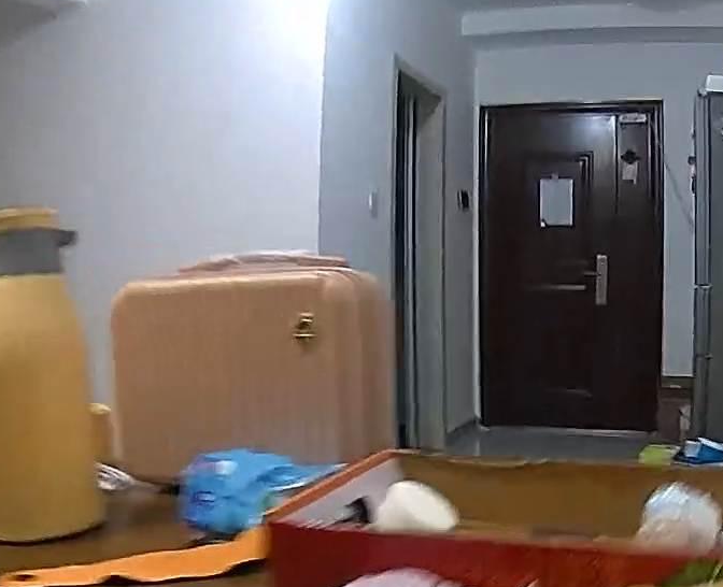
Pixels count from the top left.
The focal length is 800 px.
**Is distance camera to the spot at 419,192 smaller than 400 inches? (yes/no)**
yes

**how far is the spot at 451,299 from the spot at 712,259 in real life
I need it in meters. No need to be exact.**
My estimate is 1.93 meters.

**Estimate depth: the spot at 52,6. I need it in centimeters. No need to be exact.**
Depth: 367 centimeters.

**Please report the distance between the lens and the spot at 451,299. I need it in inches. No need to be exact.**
Depth: 185 inches.

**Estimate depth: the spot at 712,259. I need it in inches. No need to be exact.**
I'd say 118 inches.

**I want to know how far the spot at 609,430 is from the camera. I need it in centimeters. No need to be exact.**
Maybe 478 centimeters.

